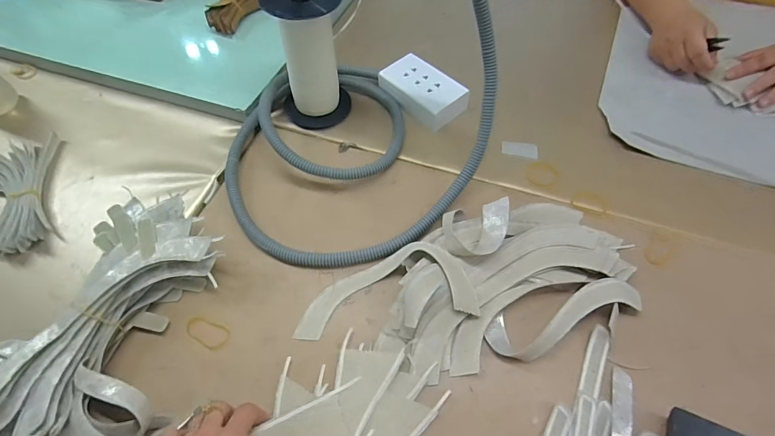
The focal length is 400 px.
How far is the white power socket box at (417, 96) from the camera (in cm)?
60.0
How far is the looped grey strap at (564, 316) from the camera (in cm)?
41.1
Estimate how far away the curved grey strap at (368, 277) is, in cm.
43.8
